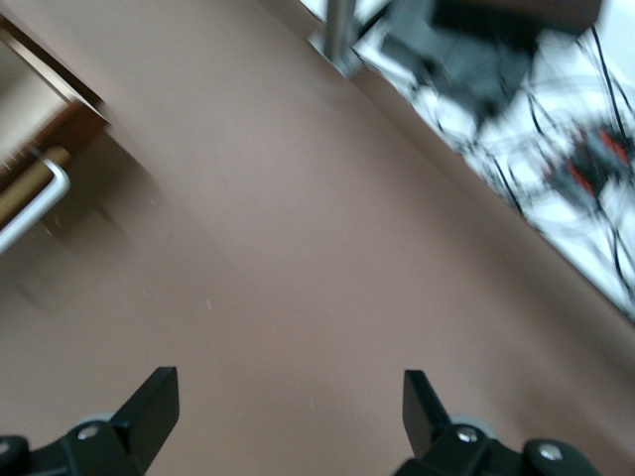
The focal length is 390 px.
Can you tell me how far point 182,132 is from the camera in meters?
0.620

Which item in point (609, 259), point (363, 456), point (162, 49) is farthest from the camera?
point (162, 49)

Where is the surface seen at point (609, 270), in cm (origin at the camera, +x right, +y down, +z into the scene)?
(40.5, 4.3, 53.1)

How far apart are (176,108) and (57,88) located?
0.176 meters

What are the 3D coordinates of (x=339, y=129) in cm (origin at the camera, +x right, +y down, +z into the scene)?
(3.2, -18.0, 62.8)

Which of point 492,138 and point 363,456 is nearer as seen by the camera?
point 492,138

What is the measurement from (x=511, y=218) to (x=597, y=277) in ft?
0.482

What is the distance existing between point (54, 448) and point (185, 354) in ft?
1.713

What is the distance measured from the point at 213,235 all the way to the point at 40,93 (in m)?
0.290

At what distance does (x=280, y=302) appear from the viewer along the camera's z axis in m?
0.603

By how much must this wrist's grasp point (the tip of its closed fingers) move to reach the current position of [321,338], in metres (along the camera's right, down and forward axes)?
(0.014, 0.095, 0.436)

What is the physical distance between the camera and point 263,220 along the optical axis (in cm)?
61.3

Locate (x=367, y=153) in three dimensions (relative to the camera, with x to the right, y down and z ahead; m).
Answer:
(0.078, -0.141, 0.626)

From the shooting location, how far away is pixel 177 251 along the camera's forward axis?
1.983 ft

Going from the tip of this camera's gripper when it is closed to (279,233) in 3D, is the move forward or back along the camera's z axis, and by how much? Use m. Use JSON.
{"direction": "forward", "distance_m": 0.448}

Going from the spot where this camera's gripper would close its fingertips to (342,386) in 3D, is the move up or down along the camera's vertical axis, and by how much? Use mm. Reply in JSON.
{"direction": "down", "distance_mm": 168}

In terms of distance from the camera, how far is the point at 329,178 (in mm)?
622

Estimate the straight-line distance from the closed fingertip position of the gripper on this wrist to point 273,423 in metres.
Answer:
0.483

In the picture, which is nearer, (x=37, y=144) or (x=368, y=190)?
(x=37, y=144)

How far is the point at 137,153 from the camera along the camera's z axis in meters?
0.615

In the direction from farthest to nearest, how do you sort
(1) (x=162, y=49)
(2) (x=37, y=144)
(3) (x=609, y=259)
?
(1) (x=162, y=49), (3) (x=609, y=259), (2) (x=37, y=144)

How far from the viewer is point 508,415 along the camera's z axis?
599 millimetres

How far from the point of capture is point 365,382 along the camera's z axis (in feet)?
1.957

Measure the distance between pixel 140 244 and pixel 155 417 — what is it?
1.735 feet

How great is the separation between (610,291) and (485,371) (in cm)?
21.2

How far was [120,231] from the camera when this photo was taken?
0.603 metres
